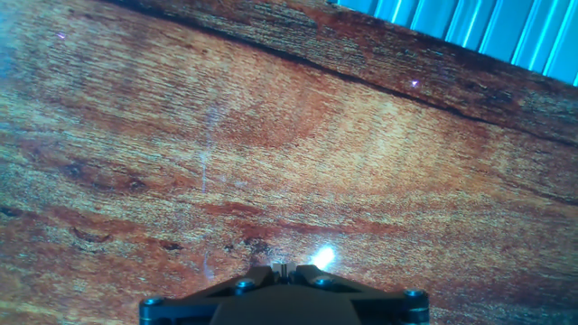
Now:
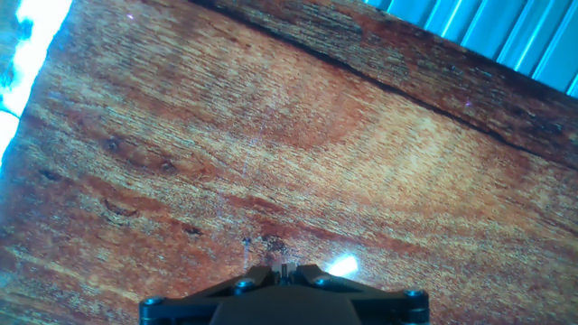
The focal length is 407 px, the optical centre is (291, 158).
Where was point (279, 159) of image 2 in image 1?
[251, 161]
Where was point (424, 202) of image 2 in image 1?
[395, 183]
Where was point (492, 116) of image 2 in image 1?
[448, 93]
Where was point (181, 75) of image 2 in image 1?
[139, 88]
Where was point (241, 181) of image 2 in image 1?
[216, 188]
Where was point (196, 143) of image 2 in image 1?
[163, 156]
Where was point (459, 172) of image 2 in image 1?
[424, 150]
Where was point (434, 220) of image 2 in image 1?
[407, 199]
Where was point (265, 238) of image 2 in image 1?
[247, 242]
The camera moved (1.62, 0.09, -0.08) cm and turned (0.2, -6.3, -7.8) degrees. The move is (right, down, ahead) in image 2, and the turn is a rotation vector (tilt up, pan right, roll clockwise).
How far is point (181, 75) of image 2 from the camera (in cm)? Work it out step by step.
Same point in image 1: (139, 88)
Lens distortion: small
With the camera's turn undone = (139, 88) rotated by (-0.2, 6.3, 7.8) degrees = (198, 75)
Shift in x = 198 - 181 = 17 px
Pixels from centre = 198 - 291 = -93 px
Depth = (focal length · move right - pixels from centre · move ahead) / shift = (407 · 1.62 - (-93) · (-0.08)) / 17 = (659.34 - 7.44) / 17 = 651.9 / 17 = 38.3 cm
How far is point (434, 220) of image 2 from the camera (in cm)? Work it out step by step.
Same point in image 1: (407, 199)
Lens distortion: small
With the camera's turn undone = (407, 199) rotated by (-0.2, 6.3, 7.8) degrees = (450, 221)
Shift in x = 450 - 434 = 16 px
Pixels from centre = 450 - 291 = 159 px
Depth = (focal length · move right - pixels from centre · move ahead) / shift = (407 · 1.62 - 159 · (-0.08)) / 16 = (659.34 - (-12.72)) / 16 = 672.06 / 16 = 42.0 cm
